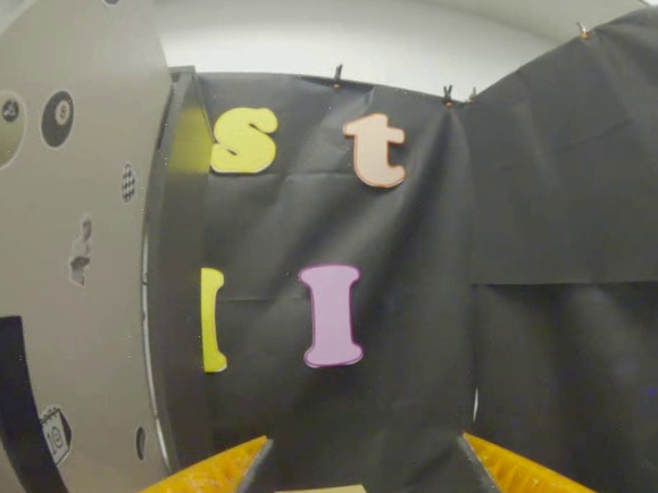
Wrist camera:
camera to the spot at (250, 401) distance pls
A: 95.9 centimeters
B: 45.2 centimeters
A: 95.9 centimeters
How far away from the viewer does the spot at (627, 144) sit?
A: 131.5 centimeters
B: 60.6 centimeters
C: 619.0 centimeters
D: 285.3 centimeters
B: 60.6 centimeters
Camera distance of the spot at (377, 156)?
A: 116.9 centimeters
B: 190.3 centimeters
A: 116.9 centimeters
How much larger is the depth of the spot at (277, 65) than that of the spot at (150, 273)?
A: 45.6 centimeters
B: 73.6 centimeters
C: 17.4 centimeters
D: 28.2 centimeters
B: 73.6 centimeters
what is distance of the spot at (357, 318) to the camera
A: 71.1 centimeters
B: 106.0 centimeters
B: 106.0 centimeters
